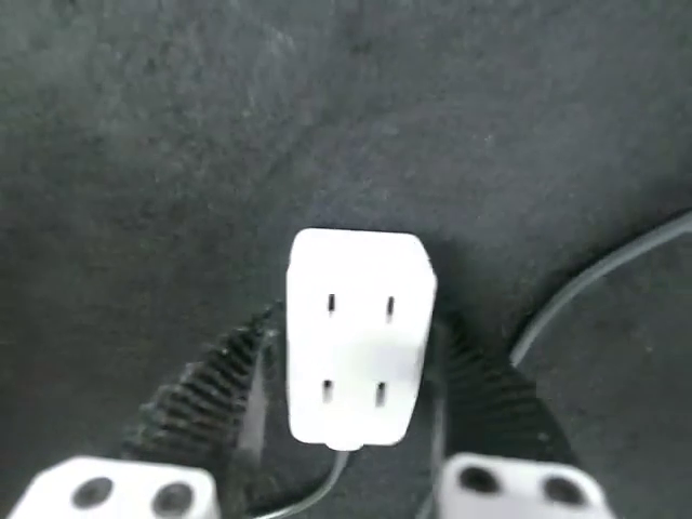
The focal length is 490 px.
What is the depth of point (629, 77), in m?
0.099
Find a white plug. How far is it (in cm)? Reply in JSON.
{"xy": [361, 287], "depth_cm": 10.2}
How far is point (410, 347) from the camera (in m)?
0.108
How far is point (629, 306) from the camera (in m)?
0.122
